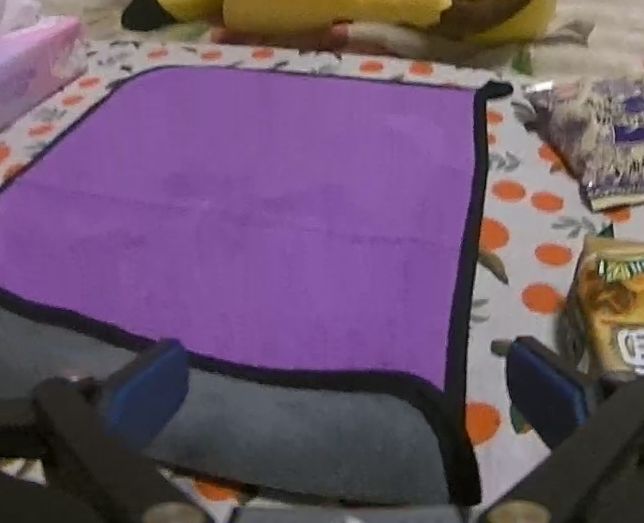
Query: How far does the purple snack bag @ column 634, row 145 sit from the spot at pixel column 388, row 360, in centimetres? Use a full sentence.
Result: The Euclidean distance from the spot at pixel column 388, row 360 to the purple snack bag @ column 634, row 145 measures 22.3 cm.
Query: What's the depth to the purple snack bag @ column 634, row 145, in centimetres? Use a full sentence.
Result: The z-distance from the camera to the purple snack bag @ column 634, row 145 is 33.3 cm.
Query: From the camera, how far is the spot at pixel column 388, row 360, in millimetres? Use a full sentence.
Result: Measured from the camera, the spot at pixel column 388, row 360 is 246 mm away.
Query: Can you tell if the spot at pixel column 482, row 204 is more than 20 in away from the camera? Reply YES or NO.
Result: NO
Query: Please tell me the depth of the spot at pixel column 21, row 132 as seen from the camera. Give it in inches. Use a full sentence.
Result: Relative to the camera, the spot at pixel column 21, row 132 sits at a depth of 16.5 in.
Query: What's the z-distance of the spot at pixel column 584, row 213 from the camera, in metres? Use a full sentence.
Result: The spot at pixel column 584, row 213 lies at roughly 0.323 m from the camera.
